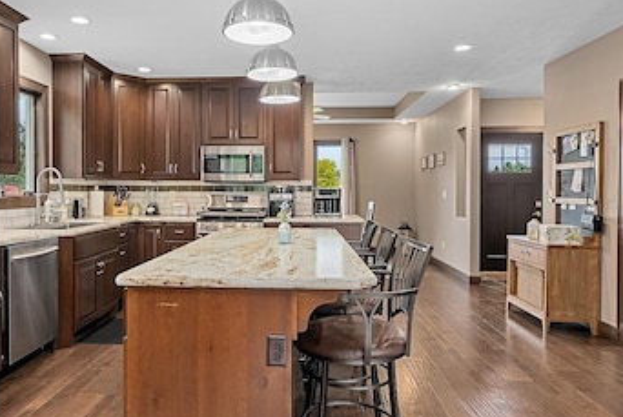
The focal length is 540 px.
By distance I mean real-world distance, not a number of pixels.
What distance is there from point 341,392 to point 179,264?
1.65 meters

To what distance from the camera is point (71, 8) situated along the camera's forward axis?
375 cm

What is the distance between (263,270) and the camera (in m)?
2.15

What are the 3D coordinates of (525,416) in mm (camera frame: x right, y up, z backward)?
(1137, -1109, -3055)

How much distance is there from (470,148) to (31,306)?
5.38m

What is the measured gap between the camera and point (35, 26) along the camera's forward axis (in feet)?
13.6

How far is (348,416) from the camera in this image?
2.99 m

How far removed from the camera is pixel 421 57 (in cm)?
529

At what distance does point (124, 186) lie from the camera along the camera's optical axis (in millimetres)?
6253

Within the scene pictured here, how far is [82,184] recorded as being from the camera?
5579 mm

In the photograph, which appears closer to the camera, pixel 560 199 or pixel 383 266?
pixel 383 266

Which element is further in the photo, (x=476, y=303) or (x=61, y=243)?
(x=476, y=303)

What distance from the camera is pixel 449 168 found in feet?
26.2

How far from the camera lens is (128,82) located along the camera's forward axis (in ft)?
19.4

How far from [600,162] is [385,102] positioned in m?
4.44

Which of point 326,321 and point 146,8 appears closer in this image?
point 326,321

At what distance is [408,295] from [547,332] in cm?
298

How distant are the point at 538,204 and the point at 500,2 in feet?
15.7

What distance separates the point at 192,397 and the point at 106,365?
2018 millimetres

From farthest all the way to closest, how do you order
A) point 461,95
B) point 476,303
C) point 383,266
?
1. point 461,95
2. point 476,303
3. point 383,266

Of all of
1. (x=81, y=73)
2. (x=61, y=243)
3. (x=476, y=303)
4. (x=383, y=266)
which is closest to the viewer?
(x=383, y=266)

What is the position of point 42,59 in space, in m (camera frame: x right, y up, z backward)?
(-2.55, 1.42, -4.95)

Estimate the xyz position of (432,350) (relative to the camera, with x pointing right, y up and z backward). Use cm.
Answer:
(90, -107, -423)
